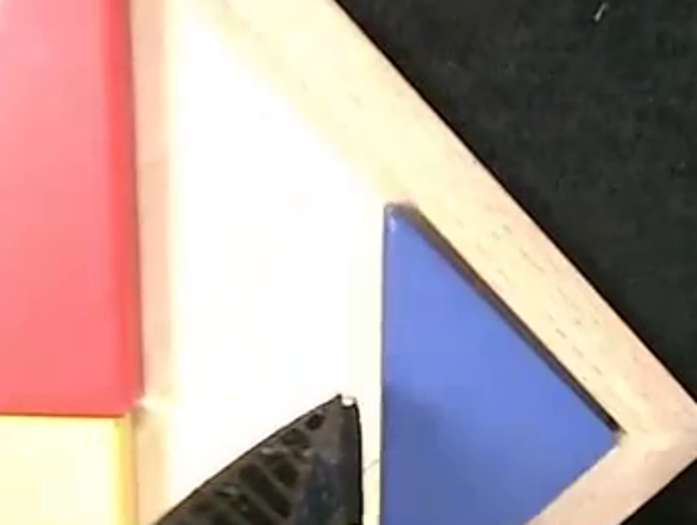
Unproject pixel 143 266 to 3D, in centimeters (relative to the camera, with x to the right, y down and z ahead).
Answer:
(-2.9, 0.1, 13.5)

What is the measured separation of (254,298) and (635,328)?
0.191 ft

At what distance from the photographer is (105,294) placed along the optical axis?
0.129m

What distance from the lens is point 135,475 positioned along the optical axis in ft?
0.460

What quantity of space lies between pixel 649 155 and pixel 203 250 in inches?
2.63

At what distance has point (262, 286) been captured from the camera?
13.5cm

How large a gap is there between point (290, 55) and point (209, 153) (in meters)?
0.018

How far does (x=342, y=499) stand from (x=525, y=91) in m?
0.063

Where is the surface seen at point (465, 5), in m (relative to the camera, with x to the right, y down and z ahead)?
(0.016, -0.036, 0.129)

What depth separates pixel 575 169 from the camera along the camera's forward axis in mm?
133

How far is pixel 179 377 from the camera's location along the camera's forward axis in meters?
0.138

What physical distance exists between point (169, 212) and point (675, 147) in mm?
74

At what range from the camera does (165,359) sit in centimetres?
13.7

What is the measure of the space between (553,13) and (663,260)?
0.040 metres

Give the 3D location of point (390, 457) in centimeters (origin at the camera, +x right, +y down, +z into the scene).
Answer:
(0.6, 2.9, 13.6)

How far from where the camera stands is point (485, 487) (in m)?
0.136

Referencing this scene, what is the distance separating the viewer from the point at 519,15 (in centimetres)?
12.9

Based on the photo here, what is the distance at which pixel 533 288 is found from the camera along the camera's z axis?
0.132 metres
